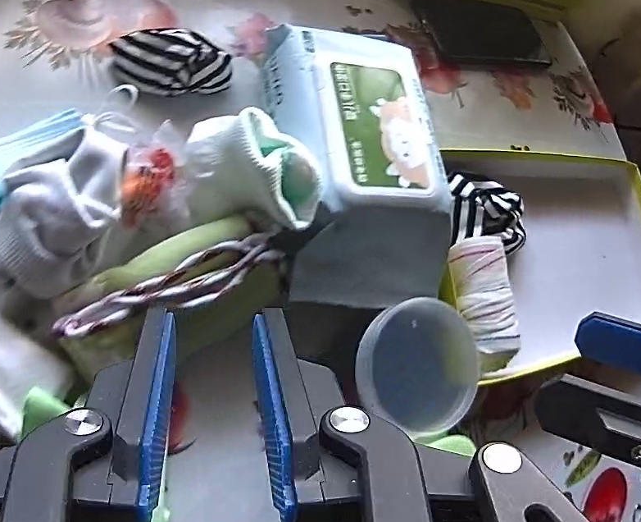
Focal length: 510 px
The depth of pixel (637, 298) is 42 cm.
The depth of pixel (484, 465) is 8 cm.
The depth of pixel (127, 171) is 24 cm.
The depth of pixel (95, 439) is 7 cm.
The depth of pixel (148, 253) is 24 cm.
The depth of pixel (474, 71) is 42 cm.
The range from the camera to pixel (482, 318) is 29 cm.
